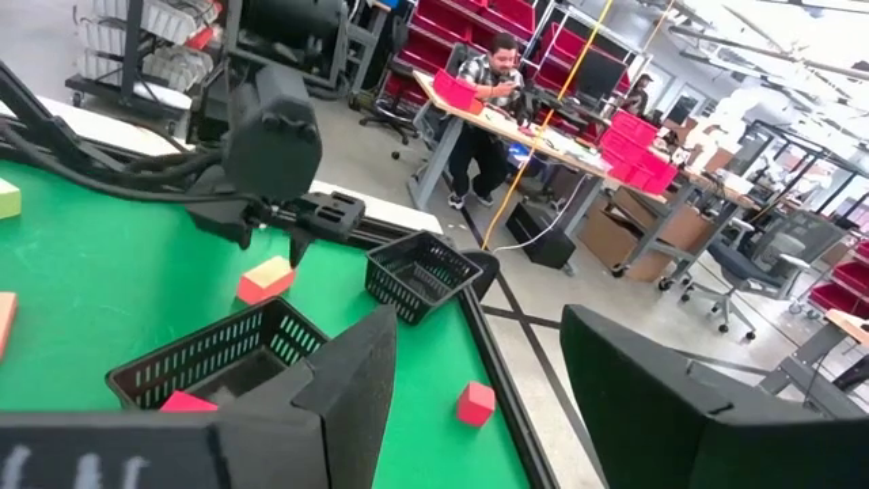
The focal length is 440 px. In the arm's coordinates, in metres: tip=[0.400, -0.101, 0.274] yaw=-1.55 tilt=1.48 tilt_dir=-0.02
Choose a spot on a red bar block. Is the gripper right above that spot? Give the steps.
Red bar block: at (7, 296)
Going straight down, the gripper lands: below the image
Offset right in the image ≈ -0.265 m
Offset up in the image ≈ 0.195 m
Image right, in the arm's axes = (cos(yaw), sin(yaw)) = (cos(-1.55), sin(-1.55)) = (0.021, -1.000)
Image up, in the arm's axes = (-sin(yaw), cos(yaw)) = (1.000, 0.021)
Move = offset right × image right + offset up × image up = -0.265 × (0.021, -1.000) + 0.195 × (1.000, 0.021) = (0.189, 0.269) m
Target = tip + move = (0.400, -0.101) + (0.189, 0.269) = (0.589, 0.168) m
Distance to move = √(0.189² + 0.269²) = 0.329 m
Lined up (within 0.02 m)? 0.329 ≥ 0.02, so no
